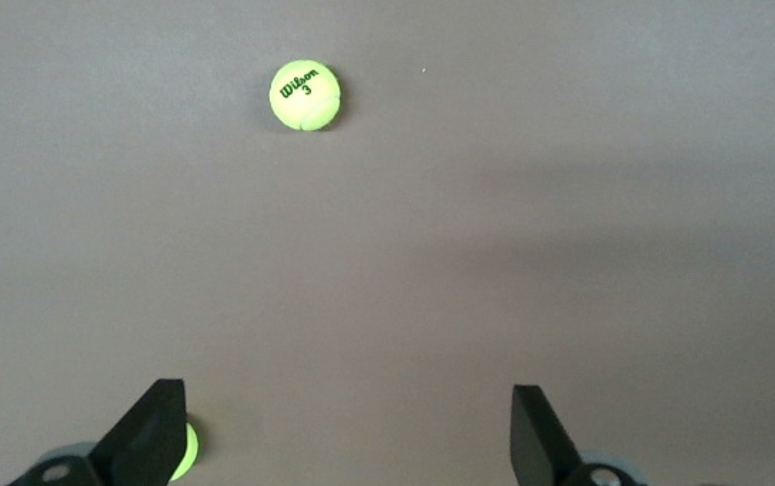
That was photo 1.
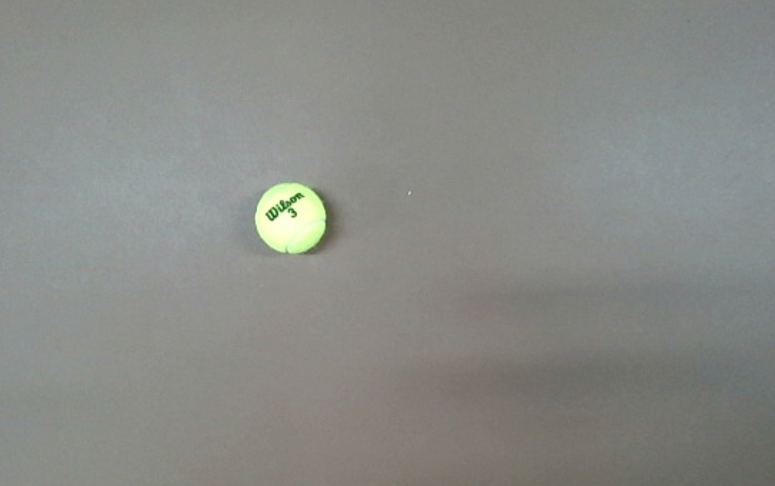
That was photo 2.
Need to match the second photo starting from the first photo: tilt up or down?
up

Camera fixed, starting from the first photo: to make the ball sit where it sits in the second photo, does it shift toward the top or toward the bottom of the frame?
toward the bottom

